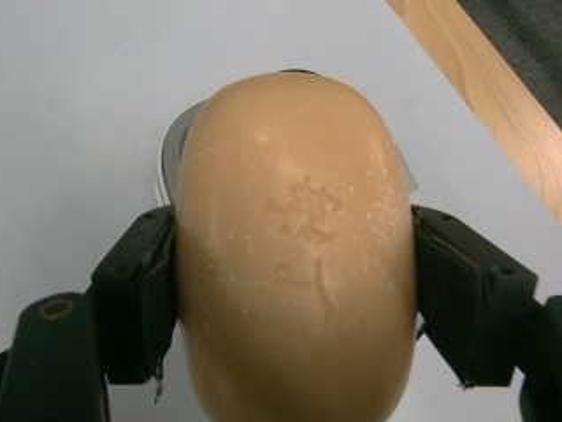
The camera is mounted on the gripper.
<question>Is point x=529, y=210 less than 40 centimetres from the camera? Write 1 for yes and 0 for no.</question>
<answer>1</answer>
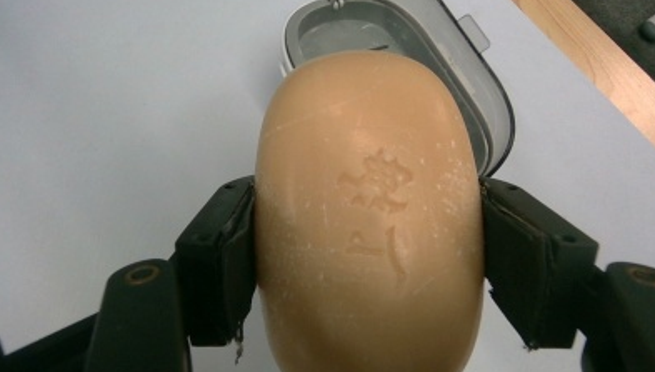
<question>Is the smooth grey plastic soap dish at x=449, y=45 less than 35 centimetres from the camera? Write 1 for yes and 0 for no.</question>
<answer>1</answer>
